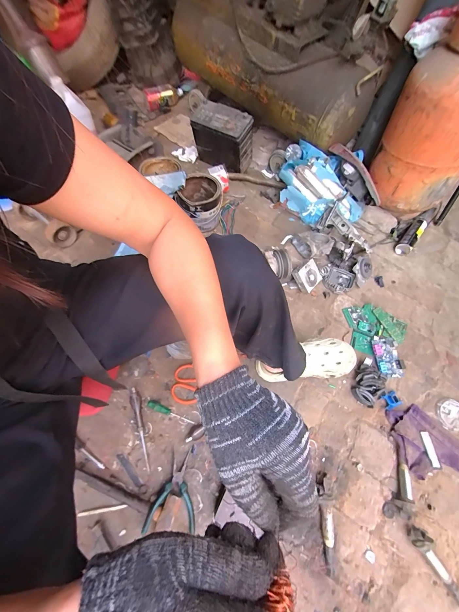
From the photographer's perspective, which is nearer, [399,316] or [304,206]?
[399,316]

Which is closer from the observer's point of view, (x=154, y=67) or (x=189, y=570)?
(x=189, y=570)

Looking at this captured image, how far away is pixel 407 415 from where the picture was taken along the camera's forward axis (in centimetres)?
67.8

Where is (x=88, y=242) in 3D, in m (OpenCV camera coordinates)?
(-0.537, -0.242, 0.939)

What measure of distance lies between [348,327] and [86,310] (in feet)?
2.442

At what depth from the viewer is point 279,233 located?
1.007 meters

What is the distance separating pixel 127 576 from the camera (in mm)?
157

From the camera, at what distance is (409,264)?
920mm

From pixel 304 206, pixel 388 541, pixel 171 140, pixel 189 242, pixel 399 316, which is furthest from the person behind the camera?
pixel 171 140

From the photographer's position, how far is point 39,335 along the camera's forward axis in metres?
0.365

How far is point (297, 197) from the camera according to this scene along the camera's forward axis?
96.3cm

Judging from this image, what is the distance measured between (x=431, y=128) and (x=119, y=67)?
1.594m

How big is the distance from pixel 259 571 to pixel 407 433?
67.9cm

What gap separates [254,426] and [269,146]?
1387 mm

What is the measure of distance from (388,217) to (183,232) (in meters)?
1.035

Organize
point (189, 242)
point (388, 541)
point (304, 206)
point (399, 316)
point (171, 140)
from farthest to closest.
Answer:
point (171, 140) → point (304, 206) → point (399, 316) → point (388, 541) → point (189, 242)

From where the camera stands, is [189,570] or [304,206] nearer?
[189,570]

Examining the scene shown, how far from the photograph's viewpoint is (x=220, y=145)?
1133 mm

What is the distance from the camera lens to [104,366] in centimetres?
46.2

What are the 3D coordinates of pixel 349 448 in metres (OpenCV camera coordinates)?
(0.326, 0.385, 0.669)

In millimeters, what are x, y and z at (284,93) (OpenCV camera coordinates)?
(211, -815, 945)

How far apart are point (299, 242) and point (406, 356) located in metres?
0.519

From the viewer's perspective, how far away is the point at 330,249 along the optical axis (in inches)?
35.20
